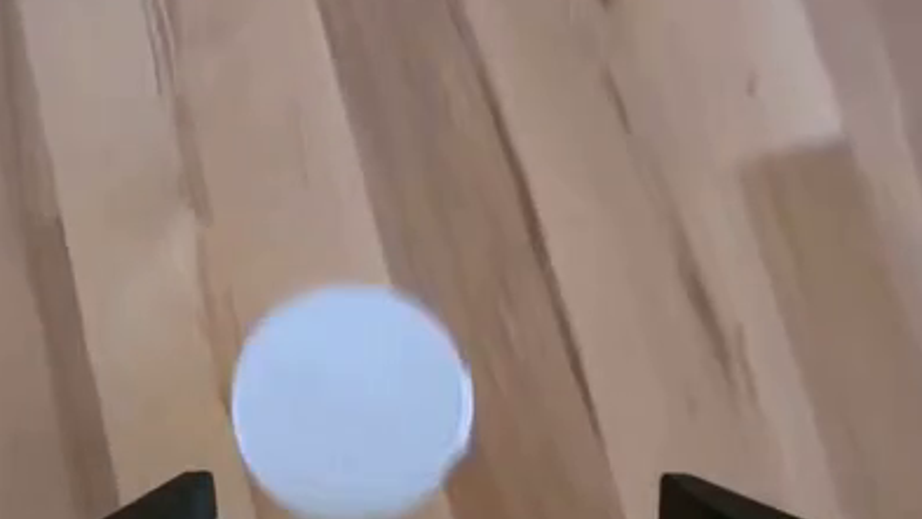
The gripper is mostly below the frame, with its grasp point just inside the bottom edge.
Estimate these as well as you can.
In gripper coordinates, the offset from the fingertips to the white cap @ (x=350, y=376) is 1.6 cm to the left, 0.4 cm up and 3.9 cm forward.
